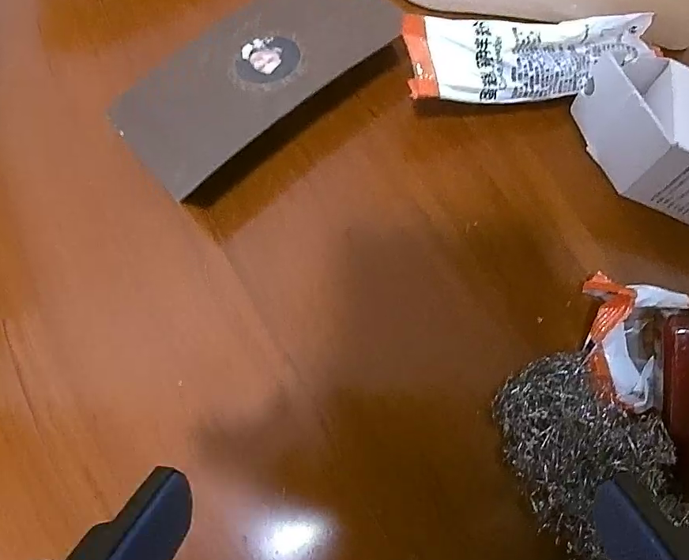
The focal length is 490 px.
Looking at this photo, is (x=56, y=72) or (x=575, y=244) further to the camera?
(x=56, y=72)

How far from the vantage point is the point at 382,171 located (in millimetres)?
219

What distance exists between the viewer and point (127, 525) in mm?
80

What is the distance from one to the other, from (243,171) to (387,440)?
0.14 m

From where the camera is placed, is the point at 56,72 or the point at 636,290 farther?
the point at 56,72

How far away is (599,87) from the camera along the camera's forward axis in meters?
0.19

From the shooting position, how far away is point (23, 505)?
0.18 meters

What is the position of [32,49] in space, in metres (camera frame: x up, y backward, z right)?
(0.174, -0.272, -0.229)

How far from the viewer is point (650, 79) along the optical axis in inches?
6.91

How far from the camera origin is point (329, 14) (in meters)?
0.21

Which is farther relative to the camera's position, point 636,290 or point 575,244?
point 575,244

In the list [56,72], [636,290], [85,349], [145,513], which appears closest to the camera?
[145,513]

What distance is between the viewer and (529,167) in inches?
8.52

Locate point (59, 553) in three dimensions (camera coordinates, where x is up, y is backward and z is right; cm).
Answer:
(-12.5, -17.6, -14.1)

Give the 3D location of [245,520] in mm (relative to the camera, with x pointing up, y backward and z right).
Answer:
(-97, -179, -43)

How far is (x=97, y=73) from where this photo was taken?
0.834 feet

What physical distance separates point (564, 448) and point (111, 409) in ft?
0.62

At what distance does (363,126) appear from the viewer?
0.23m

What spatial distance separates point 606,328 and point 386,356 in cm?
9.2

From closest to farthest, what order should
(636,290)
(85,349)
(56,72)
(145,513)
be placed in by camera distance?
(145,513), (636,290), (85,349), (56,72)

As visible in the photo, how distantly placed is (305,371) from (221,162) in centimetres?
9.3

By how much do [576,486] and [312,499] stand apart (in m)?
0.10

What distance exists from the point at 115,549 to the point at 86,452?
5.59 inches
